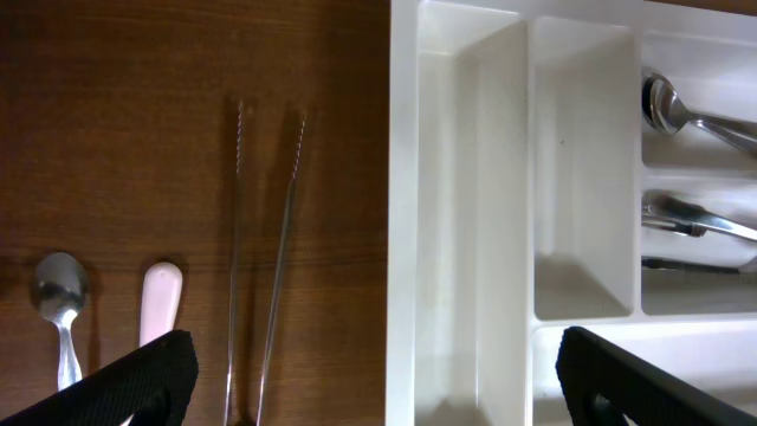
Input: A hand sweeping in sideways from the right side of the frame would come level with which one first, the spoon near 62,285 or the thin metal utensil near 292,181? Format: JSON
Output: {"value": "the thin metal utensil"}
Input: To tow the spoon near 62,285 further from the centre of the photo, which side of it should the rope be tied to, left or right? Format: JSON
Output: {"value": "left"}
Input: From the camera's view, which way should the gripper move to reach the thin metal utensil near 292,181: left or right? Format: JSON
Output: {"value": "left"}
